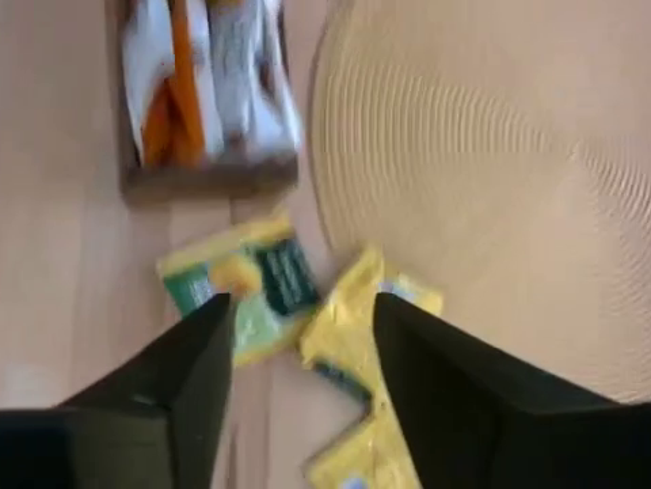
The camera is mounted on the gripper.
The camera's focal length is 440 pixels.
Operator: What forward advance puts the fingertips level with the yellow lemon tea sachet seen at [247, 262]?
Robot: About 12.1 cm.
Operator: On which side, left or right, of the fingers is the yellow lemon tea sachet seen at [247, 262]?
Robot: Left.
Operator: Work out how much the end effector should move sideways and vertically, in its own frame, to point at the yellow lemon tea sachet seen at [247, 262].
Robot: 2.3 cm to the left; 3.7 cm down.
